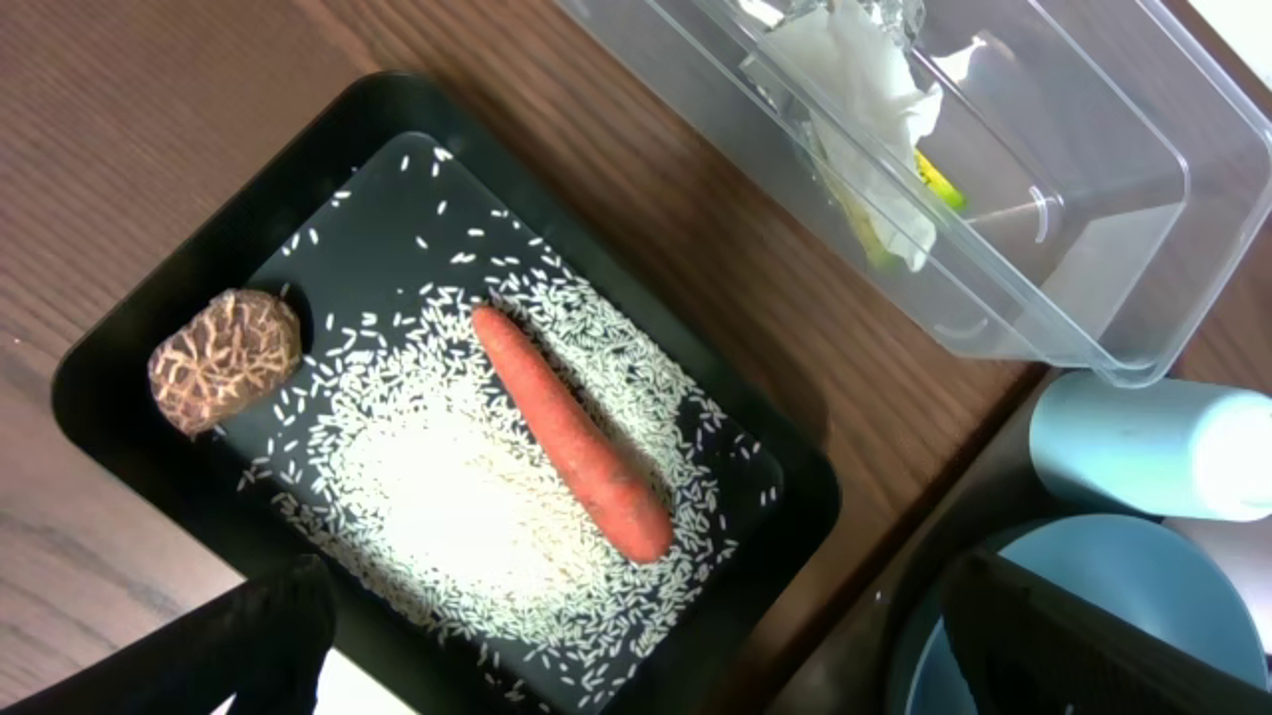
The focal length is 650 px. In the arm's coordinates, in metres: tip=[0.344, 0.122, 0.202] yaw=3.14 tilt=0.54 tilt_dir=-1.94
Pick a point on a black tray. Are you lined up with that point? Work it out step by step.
Black tray: at (390, 106)
Going straight down, the gripper lands at: (544, 452)
Error right in the picture ≈ -0.067 m
Error up in the picture ≈ 0.145 m
Picture right, in the arm's axes = (cos(yaw), sin(yaw)) = (cos(3.14), sin(3.14)) = (-1.000, 0.002)
Picture up, in the arm's axes = (-sin(yaw), cos(yaw)) = (-0.002, -1.000)
Move = error right × picture right + error up × picture up = -0.067 × (-1.000, 0.002) + 0.145 × (-0.002, -1.000) = (0.067, -0.145) m
Target = tip + move = (0.344, 0.122) + (0.067, -0.145) = (0.411, -0.023) m
Distance to move = √(0.067² + (-0.145)²) = 0.160 m
Lined up (within 0.02 m)? 0.160 ≥ 0.02, so no
